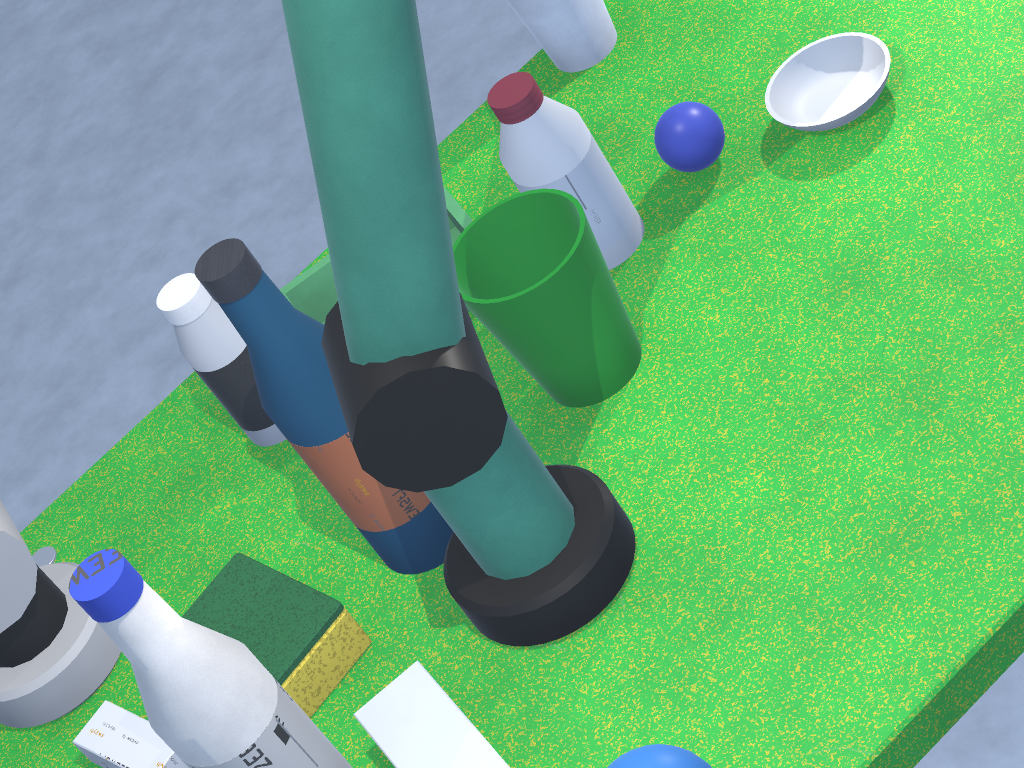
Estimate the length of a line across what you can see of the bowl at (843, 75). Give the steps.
Physical size ≈ 7.9 cm
Edge pixels: (770, 112), (889, 53)
Size in pixels = √((889 - 770)² + (112 - 53)²) = 133 px
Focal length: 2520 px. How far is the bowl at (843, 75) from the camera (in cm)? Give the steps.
Depth = focal length × physical size / size in pixels = 2520 × 7.9 / 133 = 149.7 cm
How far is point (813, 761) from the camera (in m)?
1.204
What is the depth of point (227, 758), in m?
1.215
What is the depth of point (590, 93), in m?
1.645
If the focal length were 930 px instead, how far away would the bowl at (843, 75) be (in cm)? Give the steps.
Depth = focal length × physical size / size in pixels = 930 × 7.9 / 133 = 55.2 cm
